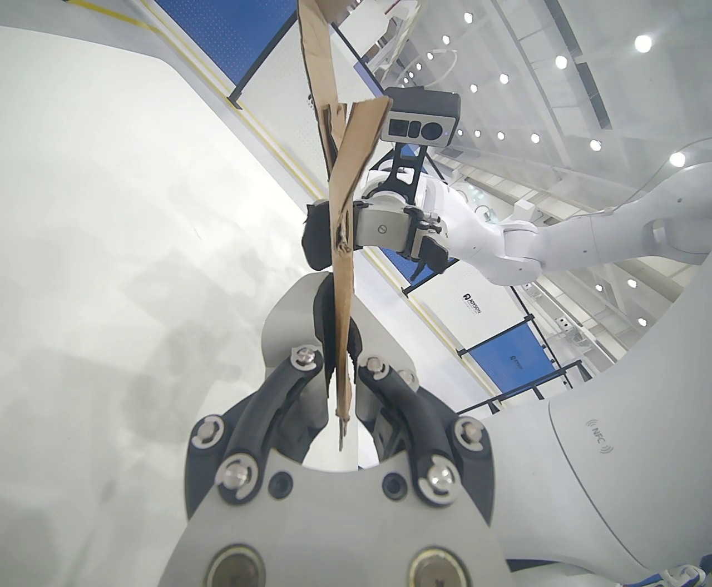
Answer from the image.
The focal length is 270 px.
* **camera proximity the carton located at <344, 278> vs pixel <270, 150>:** the carton located at <344, 278>
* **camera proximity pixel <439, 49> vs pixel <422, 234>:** pixel <422, 234>
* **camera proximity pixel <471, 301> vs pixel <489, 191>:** pixel <471, 301>
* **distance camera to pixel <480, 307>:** 3.44 m
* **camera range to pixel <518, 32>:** 3.93 m
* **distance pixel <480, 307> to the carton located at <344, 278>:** 3.81 m
